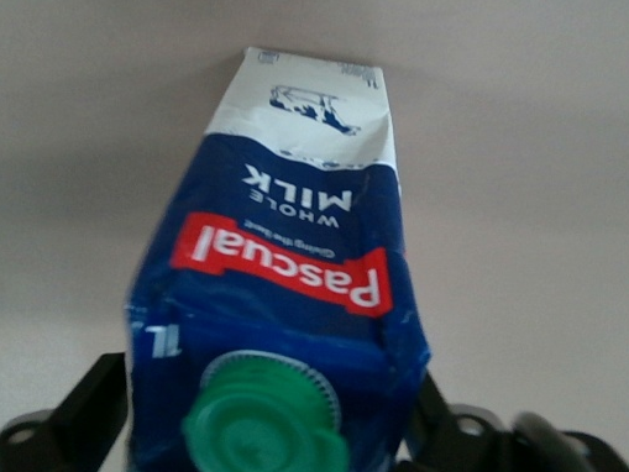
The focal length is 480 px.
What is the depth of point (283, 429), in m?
0.10
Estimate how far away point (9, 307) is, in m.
0.36
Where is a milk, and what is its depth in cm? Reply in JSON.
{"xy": [277, 295], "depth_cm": 11.5}
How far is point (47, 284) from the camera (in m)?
0.35
